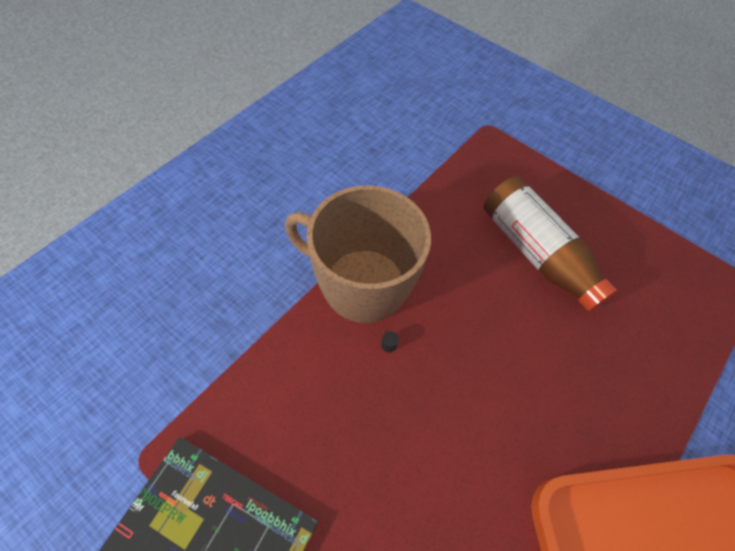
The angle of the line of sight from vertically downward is 29 deg.
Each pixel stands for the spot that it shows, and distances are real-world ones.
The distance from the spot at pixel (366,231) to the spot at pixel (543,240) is 16.0 centimetres.
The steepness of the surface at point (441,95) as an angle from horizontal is 0 deg.
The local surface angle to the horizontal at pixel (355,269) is 0 deg.
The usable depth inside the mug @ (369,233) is 8.2 centimetres.
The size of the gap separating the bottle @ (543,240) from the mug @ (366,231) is 9.8 centimetres.
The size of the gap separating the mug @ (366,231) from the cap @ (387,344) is 1.4 centimetres.
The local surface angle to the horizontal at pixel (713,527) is 0 deg.
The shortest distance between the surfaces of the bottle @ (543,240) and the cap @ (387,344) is 14.9 centimetres.
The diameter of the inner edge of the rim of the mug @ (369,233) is 8.8 centimetres.
